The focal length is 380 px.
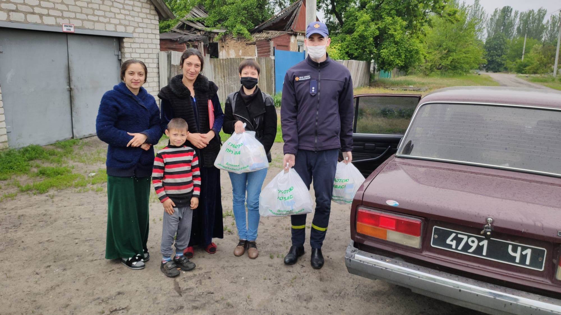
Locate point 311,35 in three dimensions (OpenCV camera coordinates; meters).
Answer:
(0.27, -1.07, 3.33)

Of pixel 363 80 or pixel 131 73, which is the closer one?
pixel 131 73

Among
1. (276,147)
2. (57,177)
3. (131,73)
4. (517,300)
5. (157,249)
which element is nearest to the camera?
(517,300)

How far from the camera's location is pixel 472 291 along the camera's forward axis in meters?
2.22

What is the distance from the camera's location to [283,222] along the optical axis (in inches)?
185

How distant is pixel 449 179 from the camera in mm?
2674

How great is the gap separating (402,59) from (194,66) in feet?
77.5

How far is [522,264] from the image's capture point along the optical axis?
2.19 m

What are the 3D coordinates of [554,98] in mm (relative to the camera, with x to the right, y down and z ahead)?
(2137, -457, 2971)

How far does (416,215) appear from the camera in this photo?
2.46 meters

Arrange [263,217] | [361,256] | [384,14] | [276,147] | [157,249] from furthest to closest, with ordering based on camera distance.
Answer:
[384,14]
[276,147]
[263,217]
[157,249]
[361,256]

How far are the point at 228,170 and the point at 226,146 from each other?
22 centimetres

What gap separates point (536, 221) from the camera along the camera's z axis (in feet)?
6.93

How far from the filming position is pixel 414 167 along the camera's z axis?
295 centimetres

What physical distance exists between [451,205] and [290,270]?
169cm

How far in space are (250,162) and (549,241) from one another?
2.22m

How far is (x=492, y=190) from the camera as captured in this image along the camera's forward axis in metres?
2.45

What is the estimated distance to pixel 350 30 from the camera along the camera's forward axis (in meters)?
26.5

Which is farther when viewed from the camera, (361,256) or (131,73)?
(131,73)

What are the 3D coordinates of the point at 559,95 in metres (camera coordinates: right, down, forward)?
(2.28, -0.51, 3.11)

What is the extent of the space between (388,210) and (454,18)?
31.1 metres

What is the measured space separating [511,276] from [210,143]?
8.46ft

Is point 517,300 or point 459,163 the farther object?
point 459,163
